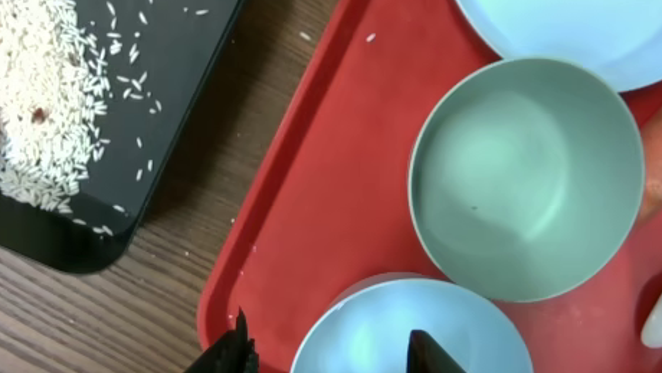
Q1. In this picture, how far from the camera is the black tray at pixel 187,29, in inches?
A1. approximately 9.6 in

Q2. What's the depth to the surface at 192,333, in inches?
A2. approximately 10.5 in

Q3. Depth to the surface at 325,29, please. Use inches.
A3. approximately 9.4 in

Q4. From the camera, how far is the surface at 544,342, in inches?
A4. approximately 11.3 in

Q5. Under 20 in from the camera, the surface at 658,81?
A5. yes

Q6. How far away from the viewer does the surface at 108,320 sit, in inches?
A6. approximately 10.2 in

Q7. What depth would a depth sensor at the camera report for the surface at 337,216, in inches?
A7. approximately 10.4 in

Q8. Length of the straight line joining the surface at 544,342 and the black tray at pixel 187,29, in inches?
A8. approximately 10.9 in

